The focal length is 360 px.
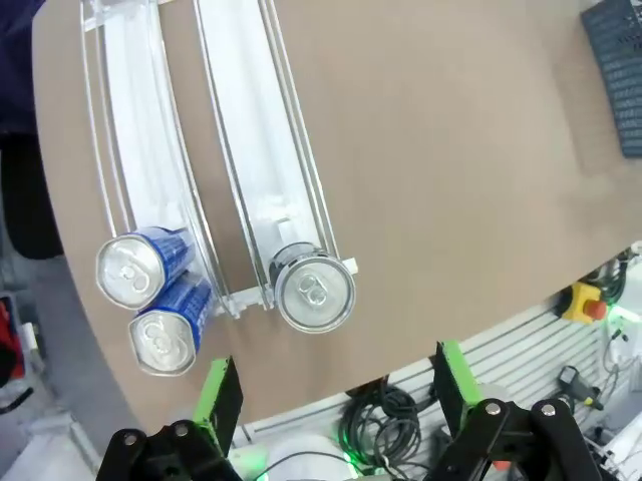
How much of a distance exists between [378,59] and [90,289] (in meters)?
0.415

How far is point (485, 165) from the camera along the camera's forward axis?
41.5 cm

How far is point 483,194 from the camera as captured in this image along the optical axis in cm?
41.9

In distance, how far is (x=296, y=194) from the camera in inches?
14.52

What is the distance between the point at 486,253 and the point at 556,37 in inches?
15.03

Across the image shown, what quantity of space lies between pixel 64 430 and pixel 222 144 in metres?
1.581

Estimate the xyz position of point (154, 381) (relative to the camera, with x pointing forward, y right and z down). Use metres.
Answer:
(0.368, -0.199, 0.141)

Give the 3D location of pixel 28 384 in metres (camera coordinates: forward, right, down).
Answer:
(1.001, -1.163, 0.489)

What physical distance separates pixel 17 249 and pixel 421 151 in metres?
1.020

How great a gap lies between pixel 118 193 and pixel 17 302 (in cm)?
132.7

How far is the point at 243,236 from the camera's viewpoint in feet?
1.201

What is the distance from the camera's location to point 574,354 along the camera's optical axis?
0.674 meters

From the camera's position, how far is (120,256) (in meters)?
0.218

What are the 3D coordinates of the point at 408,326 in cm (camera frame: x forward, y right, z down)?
(42.1, 9.7, 8.1)

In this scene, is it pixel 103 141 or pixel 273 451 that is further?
pixel 273 451

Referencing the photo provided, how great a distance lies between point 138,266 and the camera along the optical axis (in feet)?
0.725

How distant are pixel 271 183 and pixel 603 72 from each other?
599 mm

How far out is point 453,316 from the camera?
432 mm

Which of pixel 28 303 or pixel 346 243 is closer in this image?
pixel 346 243

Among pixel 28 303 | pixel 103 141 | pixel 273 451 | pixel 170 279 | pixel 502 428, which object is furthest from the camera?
pixel 28 303

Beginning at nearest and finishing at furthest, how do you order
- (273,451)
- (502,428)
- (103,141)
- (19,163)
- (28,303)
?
(502,428), (103,141), (273,451), (19,163), (28,303)

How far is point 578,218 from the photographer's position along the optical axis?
1.511ft

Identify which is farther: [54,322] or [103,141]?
[54,322]
